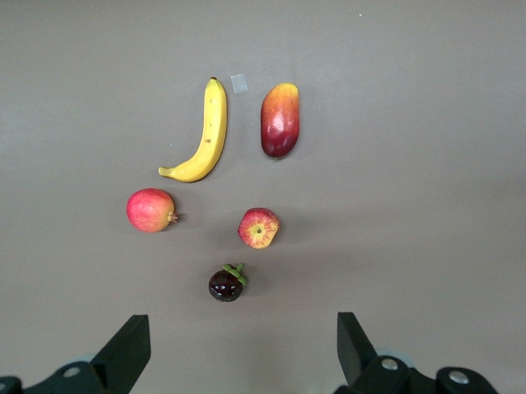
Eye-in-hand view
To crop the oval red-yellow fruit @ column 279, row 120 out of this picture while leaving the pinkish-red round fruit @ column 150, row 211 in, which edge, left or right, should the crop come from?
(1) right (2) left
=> 1
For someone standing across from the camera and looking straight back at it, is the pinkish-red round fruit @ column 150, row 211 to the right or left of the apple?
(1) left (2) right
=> 2
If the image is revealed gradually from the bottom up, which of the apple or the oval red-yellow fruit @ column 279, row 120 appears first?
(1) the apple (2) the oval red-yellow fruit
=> 1
